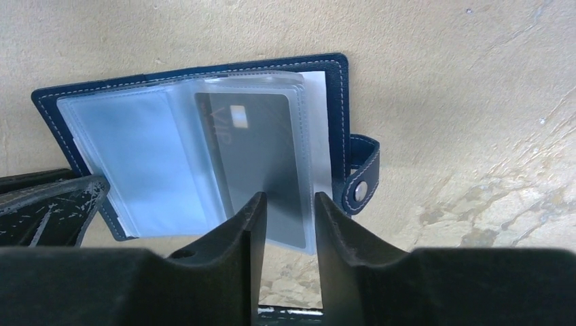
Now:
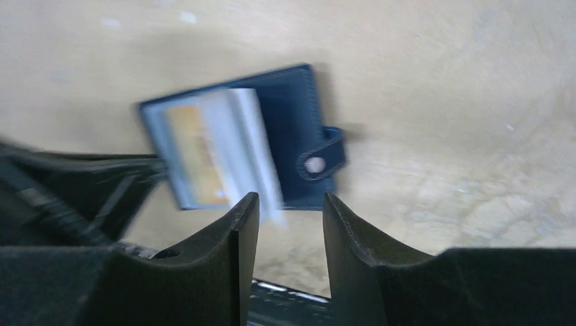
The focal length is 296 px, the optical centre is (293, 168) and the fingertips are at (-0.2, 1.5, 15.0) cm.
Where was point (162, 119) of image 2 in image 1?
[90, 117]
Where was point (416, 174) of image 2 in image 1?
[439, 173]
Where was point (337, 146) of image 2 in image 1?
[376, 162]
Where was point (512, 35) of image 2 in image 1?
[570, 18]
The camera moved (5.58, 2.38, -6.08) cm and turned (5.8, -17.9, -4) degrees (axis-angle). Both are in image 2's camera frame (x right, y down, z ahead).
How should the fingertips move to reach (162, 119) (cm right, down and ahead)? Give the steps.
In image 1: (90, 117)
Lens distortion: small
With the camera's turn undone = (90, 117) rotated by (-5.8, 17.9, 4) degrees = (209, 144)
Disparity in x = 209 - 162 = 47 px
Pixels from centre = 209 - 293 = -84 px
Depth = (focal length * move right - pixels from centre * move ahead) / disparity = (296 * 5.58 - (-84) * (-6.08)) / 47 = (1651.68 - 510.72) / 47 = 1140.96 / 47 = 24.3 cm
Right of the camera = (x - centre x) * depth / focal length = (162 - 293) * 24.3 / 296 = -10.8 cm
Down from the camera = (y - centre y) * depth / focal length = (119 - 168) * 24.3 / 296 = -4.0 cm
Offset = (right, down, depth) - fingertips = (-10.8, -4.0, 24.3) - (-0.2, 1.5, 15.0) = (-10.6, -5.5, 9.3) cm
Between the fingers? no
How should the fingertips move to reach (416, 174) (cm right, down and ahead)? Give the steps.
In image 1: (439, 173)
Lens distortion: small
With the camera's turn undone = (439, 173) rotated by (-5.8, 17.9, 4) degrees = (581, 225)
Disparity in x = 581 - 416 = 165 px
Pixels from centre = 581 - 293 = 288 px
Depth = (focal length * move right - pixels from centre * move ahead) / disparity = (296 * 5.58 - 288 * (-6.08)) / 165 = (1651.68 - (-1751.04)) / 165 = 3402.72 / 165 = 20.6 cm
Right of the camera = (x - centre x) * depth / focal length = (416 - 293) * 20.6 / 296 = 8.6 cm
Down from the camera = (y - centre y) * depth / focal length = (174 - 168) * 20.6 / 296 = 0.4 cm
Offset = (right, down, depth) - fingertips = (8.6, 0.4, 20.6) - (-0.2, 1.5, 15.0) = (8.8, -1.1, 5.6) cm
Between the fingers? no
